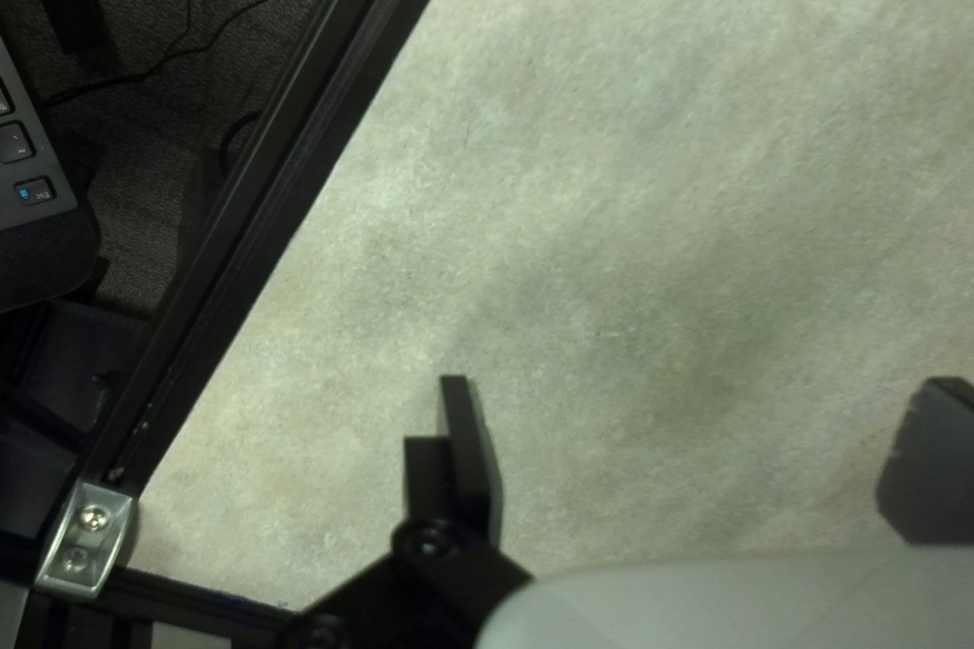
Need to know how long the metal bracket located at column 83, row 546 is before moving on. 3.4 centimetres.
Determine whether the metal bracket located at column 83, row 546 is narrower than 5 centimetres. Write 1 for yes and 0 for no. 1
Depth to the metal bracket located at column 83, row 546, please. 23.9 centimetres.
